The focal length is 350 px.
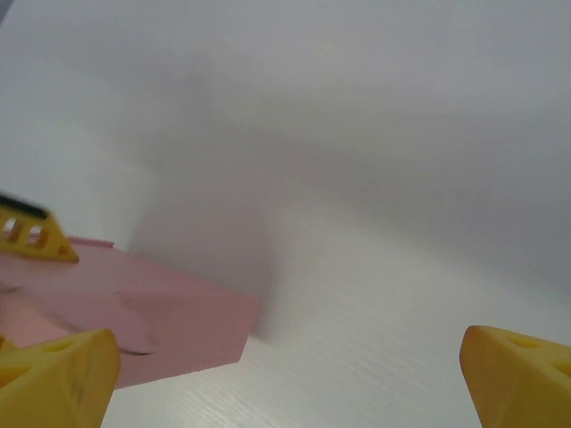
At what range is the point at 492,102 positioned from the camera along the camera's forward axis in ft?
0.70

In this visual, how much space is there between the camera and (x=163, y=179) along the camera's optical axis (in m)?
0.31

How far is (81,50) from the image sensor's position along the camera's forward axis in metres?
0.42

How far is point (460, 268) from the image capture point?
197 mm

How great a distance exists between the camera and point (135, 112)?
0.35m

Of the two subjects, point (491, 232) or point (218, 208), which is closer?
point (491, 232)

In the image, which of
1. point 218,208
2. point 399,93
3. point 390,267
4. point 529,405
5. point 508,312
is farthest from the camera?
point 218,208

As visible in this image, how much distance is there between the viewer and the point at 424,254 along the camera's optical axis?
0.680ft

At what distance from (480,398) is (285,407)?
157mm

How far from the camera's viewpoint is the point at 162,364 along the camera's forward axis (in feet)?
0.53

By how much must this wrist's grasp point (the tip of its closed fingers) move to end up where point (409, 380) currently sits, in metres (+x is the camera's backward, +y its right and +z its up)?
(-0.099, 0.067, -0.057)

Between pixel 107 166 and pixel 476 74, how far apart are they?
0.33 metres

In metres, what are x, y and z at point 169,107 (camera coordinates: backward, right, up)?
(-0.329, -0.112, 0.101)

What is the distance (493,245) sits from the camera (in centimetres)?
19.4

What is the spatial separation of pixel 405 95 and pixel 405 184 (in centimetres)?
6.4

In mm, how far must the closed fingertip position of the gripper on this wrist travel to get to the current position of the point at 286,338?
141

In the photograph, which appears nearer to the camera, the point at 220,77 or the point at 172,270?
the point at 172,270

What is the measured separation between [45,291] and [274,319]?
13.6cm

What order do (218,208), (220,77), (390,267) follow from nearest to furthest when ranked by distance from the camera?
(390,267) → (218,208) → (220,77)

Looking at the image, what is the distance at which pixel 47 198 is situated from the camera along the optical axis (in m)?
0.37

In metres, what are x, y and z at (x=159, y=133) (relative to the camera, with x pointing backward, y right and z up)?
(-0.326, -0.120, 0.075)

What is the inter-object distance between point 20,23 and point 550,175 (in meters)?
0.67

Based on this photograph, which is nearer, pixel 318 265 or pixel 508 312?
pixel 508 312

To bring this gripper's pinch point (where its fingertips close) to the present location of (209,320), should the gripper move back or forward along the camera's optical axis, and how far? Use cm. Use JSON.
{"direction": "forward", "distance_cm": 9.6}

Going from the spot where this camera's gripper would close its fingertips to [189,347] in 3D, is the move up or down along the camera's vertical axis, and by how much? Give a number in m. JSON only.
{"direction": "down", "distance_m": 0.032}

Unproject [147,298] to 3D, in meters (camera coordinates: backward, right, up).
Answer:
(-0.155, -0.062, -0.038)
